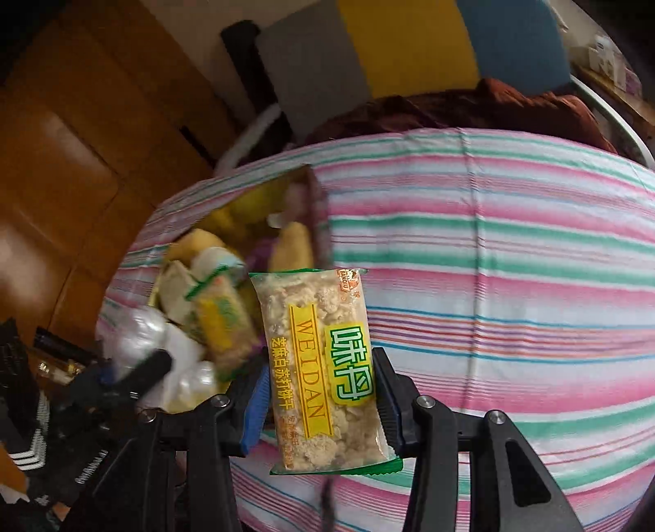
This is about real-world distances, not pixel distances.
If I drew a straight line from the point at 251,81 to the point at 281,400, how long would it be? Roughly 122.0 centimetres.
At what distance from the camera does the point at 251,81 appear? Around 80.3 centimetres.
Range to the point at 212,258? About 29.3 centimetres from the camera.
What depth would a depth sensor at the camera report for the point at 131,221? I'd estimate 78.7 centimetres.
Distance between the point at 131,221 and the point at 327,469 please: ~110.5 centimetres
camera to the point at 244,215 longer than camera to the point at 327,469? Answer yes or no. Yes.
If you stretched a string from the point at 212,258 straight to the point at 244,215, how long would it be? The distance is about 9.1 centimetres.
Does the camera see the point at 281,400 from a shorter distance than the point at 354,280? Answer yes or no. Yes.
